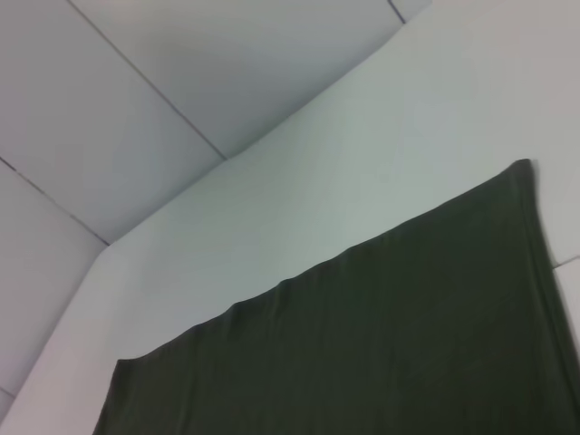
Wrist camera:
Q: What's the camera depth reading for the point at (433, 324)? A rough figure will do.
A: 37 cm
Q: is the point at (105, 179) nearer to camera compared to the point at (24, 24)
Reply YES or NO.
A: NO
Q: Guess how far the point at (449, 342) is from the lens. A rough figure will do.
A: 35 cm
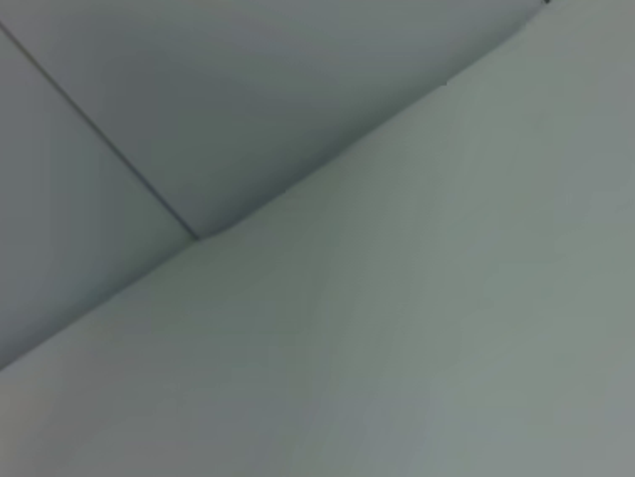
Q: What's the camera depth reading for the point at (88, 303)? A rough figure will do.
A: 106 cm
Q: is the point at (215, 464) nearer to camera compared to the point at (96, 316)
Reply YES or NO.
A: YES
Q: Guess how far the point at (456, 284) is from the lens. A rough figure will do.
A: 58 cm
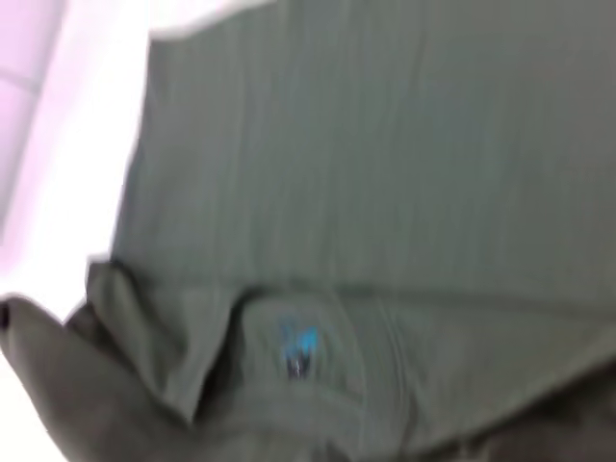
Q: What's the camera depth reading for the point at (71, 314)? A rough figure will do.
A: 57 cm
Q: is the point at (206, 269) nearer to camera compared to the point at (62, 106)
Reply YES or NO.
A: YES
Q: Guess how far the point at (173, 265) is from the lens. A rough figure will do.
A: 50 cm
